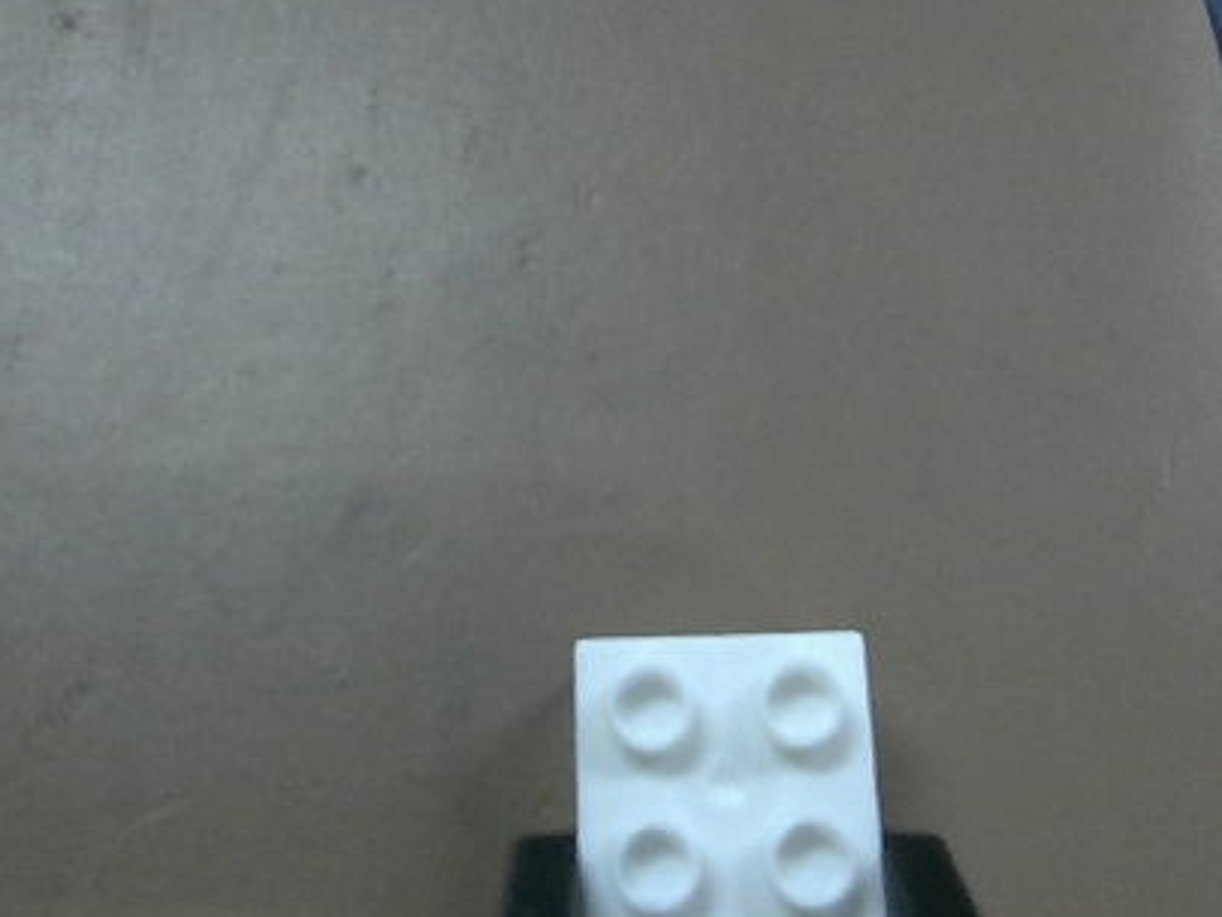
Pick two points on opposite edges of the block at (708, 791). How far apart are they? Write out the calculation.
Actual span ≈ 3.1 cm
Endpoints: (576, 795), (875, 786)
Apparent span = √((875 - 576)² + (795 - 786)²) = 299 px
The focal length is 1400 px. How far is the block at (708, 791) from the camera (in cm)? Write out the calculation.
Distance = focal length · actual span / apparent span = 1400 · 3.1 / 299 = 14.5 cm
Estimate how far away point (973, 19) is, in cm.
20.5
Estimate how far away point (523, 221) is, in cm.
19.3
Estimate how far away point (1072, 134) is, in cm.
19.9
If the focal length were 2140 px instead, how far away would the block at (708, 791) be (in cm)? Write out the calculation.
Distance = focal length · actual span / apparent span = 2140 · 3.1 / 299 = 22.2 cm
